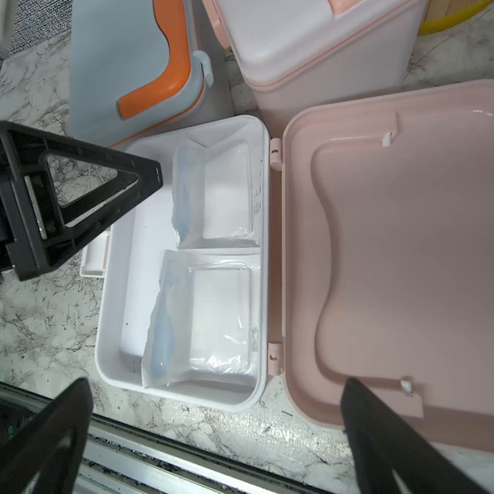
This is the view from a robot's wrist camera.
remaining fingertip advance to the white tray at pixel (122, 298)?
1) 8.6 centimetres 2) 55.0 centimetres 3) 16.0 centimetres 4) 29.7 centimetres
Answer: 3
Looking down from my wrist, is the white tray at pixel (122, 298) off to my left?
1) Yes 2) No
Answer: 1
Can you tell me how I should move the hand, sideways, vertically and forward or back, to get to the box at pixel (213, 201)?
Answer: 0.5 centimetres to the left, then 0.3 centimetres up, then 18.3 centimetres forward
